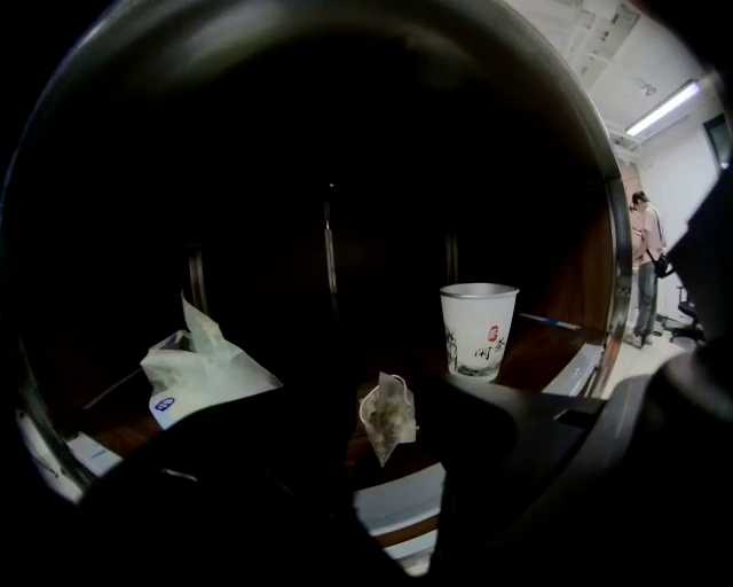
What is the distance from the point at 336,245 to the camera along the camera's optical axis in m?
0.372

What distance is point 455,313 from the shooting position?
12.9cm

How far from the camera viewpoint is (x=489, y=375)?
0.136m

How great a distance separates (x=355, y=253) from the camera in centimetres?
38.7

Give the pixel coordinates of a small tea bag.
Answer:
(387,419)

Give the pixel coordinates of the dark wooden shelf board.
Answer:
[538, 355]

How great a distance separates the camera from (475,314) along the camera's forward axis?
0.115 metres

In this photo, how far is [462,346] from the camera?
0.130 metres

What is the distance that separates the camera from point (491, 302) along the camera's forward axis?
10.7cm

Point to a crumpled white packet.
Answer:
(196, 368)

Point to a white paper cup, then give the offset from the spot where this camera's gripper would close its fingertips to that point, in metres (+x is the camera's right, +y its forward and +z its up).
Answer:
[478,331], offset (0.073, 0.008, 0.023)

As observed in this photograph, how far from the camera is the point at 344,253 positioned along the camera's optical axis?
380 mm
